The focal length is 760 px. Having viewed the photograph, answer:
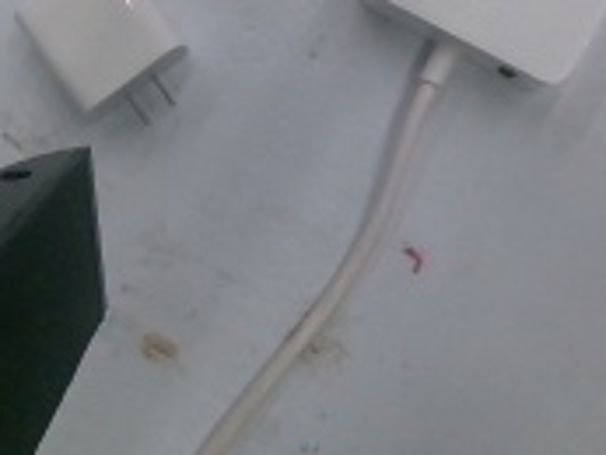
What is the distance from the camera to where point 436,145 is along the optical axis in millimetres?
309

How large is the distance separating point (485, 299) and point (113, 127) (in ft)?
0.554

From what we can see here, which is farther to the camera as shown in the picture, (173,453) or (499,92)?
(173,453)

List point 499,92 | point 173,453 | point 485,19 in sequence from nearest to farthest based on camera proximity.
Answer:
point 485,19
point 499,92
point 173,453

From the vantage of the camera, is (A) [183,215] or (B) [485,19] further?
(A) [183,215]

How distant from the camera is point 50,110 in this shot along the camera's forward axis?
1.028 feet

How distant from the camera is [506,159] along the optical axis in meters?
0.309

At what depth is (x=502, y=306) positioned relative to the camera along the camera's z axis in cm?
31.5

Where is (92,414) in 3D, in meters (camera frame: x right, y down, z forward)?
(-0.089, 0.079, 0.327)

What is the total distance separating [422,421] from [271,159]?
0.126 metres

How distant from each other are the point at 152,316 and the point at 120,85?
9.7 centimetres

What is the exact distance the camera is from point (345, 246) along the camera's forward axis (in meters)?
0.315

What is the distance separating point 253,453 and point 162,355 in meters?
0.056

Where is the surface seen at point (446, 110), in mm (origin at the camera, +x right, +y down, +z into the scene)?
(58, -48, 307)

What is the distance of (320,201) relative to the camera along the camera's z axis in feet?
1.028

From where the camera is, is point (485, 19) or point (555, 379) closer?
point (485, 19)

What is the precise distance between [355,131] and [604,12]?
4.09 inches

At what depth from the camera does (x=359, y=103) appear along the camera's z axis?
0.308 m

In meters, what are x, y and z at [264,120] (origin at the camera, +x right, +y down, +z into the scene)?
(-0.016, -0.044, 0.311)

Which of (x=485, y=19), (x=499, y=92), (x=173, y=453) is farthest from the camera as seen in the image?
(x=173, y=453)

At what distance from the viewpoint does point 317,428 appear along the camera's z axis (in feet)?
1.062

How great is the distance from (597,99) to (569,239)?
5.8 cm

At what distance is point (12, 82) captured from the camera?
31.2 cm
